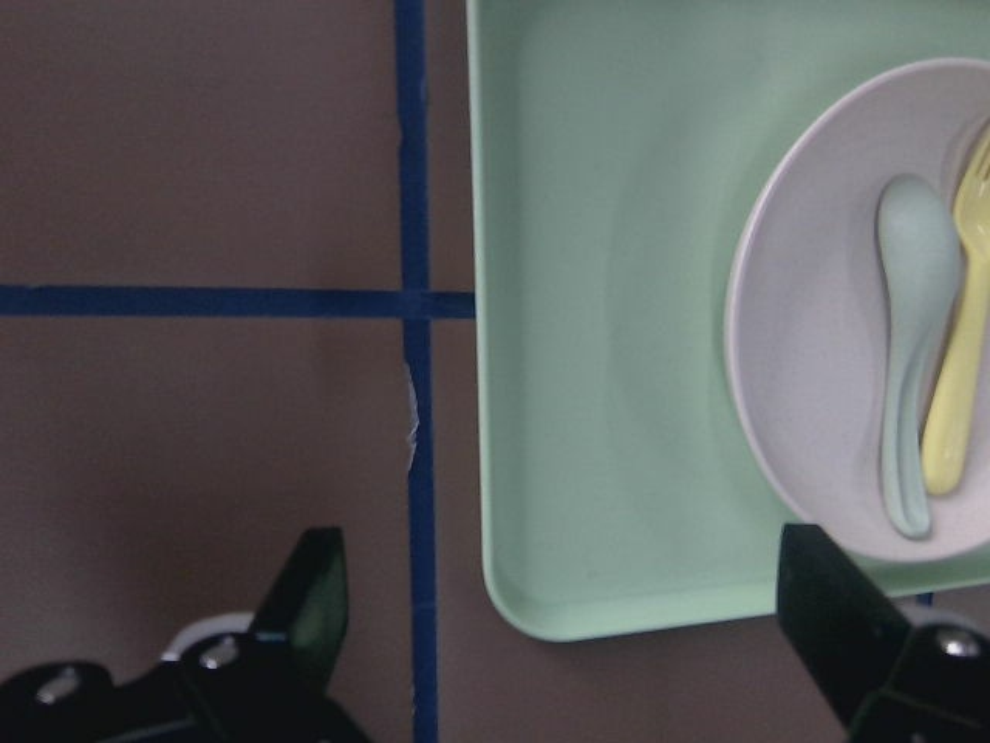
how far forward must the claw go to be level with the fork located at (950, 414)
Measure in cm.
14.9
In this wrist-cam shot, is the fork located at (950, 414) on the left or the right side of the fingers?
right
